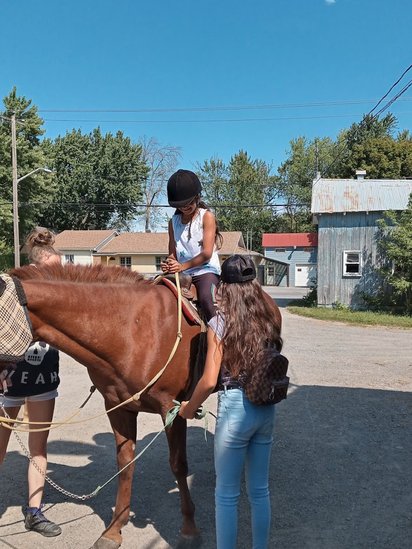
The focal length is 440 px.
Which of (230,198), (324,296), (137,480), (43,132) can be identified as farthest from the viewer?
(230,198)

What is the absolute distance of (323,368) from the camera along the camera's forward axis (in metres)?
8.09

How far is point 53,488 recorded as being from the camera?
387cm

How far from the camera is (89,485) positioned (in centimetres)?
385

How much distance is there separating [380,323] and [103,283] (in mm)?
12770

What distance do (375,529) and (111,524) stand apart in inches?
74.3

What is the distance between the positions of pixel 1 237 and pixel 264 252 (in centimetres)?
2462

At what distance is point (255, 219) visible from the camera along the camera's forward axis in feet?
174

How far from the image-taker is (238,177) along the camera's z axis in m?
51.7

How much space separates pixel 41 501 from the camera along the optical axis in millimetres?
3440

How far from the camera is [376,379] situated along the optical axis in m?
7.24

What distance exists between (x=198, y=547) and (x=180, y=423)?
2.71 ft

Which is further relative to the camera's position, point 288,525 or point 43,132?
point 43,132

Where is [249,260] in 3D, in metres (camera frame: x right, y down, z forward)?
(0.24, -0.08, 2.46)

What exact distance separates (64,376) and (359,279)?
1308 cm

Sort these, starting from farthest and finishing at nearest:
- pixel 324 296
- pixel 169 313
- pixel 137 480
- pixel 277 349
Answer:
1. pixel 324 296
2. pixel 137 480
3. pixel 169 313
4. pixel 277 349

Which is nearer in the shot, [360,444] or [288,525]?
[288,525]

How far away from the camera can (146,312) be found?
9.46 ft

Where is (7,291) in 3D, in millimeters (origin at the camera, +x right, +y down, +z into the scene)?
(-1031, 91, 2289)

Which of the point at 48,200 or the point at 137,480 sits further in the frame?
the point at 48,200

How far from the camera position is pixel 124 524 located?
3.16 m

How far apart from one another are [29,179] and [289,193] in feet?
107

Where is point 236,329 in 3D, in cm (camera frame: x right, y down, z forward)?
(16, 29, 234)
